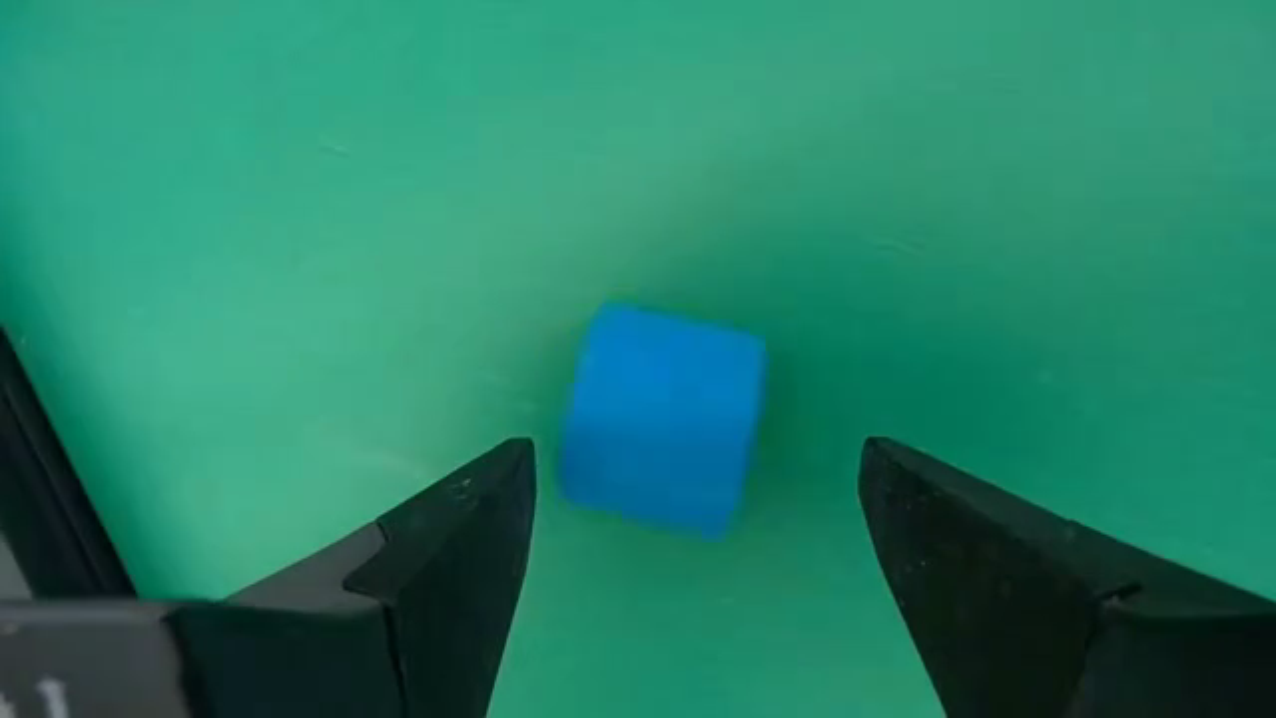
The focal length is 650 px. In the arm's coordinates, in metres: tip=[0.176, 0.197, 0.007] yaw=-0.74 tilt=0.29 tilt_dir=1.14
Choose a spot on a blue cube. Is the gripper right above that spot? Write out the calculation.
Blue cube: pixel (666, 417)
Going straight down, the gripper lands at: (703, 477)
Gap right in the image ~ -0.006 m
Gap up in the image ~ 0.011 m
Image right, in the arm's axes = (cos(yaw), sin(yaw)) = (cos(-0.74), sin(-0.74)) = (0.738, -0.674)
Image up, in the arm's axes = (-sin(yaw), cos(yaw)) = (0.674, 0.738)
Move = gap right * image right + gap up * image up = -0.006 * (0.738, -0.674) + 0.011 * (0.674, 0.738) = (0.003, 0.012) m
New position = tip + move = (0.176, 0.197) + (0.003, 0.012) = (0.179, 0.209) m
Distance to move = sqrt(0.003**2 + 0.012**2) = 0.012 m
Lined up (within 0.02 m)? 0.012 < 0.02, so yes
